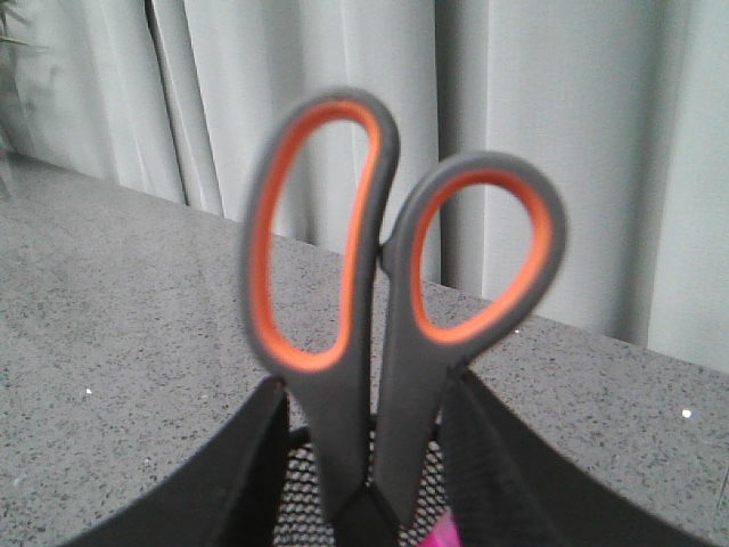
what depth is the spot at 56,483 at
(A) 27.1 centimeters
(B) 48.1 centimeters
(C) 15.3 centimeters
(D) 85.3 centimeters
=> A
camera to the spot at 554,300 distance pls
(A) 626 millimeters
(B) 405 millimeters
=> B
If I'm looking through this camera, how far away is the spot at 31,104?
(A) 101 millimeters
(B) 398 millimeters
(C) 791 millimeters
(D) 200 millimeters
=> C
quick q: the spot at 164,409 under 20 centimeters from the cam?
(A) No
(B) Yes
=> A
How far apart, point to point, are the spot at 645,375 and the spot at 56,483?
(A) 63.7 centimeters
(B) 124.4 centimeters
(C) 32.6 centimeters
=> C
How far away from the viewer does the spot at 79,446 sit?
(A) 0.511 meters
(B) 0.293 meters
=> B
